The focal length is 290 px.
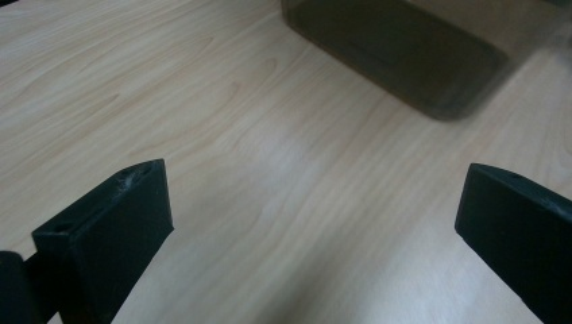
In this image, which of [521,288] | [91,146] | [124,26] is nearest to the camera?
[521,288]

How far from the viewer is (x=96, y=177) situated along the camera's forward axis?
0.632ft

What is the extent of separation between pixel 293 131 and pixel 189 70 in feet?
0.355

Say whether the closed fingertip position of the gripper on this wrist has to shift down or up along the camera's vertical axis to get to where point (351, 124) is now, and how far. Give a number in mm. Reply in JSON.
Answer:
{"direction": "up", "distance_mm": 35}

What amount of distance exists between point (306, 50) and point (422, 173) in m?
0.146

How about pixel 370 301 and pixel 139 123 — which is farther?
pixel 139 123

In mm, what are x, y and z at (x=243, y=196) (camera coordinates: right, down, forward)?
(-27, 22, 187)

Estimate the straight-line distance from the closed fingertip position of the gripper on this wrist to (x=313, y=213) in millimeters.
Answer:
72

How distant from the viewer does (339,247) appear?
17.0 cm

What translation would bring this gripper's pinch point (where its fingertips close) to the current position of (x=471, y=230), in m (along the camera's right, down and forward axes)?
(0.042, 0.011, -0.032)

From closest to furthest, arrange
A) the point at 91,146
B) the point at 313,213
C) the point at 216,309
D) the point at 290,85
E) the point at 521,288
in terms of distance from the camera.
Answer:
the point at 521,288
the point at 216,309
the point at 313,213
the point at 91,146
the point at 290,85

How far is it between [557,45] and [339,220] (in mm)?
281

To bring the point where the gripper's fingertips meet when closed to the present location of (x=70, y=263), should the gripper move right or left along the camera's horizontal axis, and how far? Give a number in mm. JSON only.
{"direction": "left", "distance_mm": 49}

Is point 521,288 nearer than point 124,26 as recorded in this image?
Yes

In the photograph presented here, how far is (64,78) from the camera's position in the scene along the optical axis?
24.0cm

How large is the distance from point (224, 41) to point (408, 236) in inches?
8.82

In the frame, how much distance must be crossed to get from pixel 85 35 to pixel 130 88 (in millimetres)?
91

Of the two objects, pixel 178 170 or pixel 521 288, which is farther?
pixel 178 170

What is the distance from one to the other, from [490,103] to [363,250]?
16.7 centimetres

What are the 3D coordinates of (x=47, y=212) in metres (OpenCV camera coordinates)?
(-0.147, 0.031, 0.179)

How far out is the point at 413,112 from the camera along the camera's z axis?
0.744ft

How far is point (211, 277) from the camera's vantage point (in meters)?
0.161

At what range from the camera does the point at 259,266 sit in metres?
0.164

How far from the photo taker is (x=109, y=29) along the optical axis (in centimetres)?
27.6

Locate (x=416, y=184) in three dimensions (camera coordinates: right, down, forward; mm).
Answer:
(86, 15, 193)

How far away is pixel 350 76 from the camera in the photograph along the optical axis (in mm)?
247

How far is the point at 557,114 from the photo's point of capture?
0.229 meters
